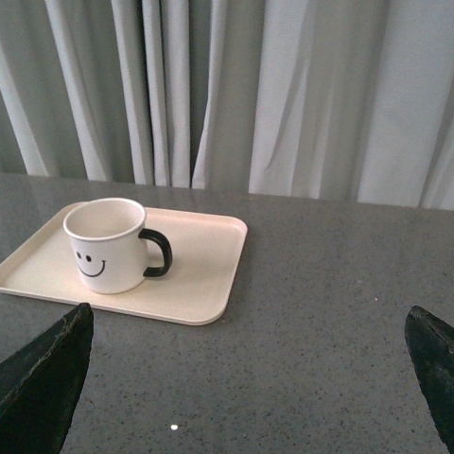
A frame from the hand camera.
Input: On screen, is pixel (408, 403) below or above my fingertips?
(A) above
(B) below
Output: B
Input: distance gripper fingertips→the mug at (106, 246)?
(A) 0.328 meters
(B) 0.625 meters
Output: A
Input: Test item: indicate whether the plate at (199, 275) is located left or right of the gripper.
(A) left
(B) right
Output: A
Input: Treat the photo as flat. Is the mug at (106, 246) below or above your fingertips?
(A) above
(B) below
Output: A
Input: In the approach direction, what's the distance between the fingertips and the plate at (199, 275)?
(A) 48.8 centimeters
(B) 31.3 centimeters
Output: B
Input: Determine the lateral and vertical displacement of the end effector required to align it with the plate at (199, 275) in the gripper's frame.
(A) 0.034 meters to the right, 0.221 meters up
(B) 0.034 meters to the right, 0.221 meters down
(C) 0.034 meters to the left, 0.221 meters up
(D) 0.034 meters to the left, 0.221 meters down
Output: D
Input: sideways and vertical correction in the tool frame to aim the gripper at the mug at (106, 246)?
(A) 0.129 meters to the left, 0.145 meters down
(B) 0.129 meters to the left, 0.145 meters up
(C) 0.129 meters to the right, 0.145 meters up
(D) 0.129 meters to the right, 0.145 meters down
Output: A
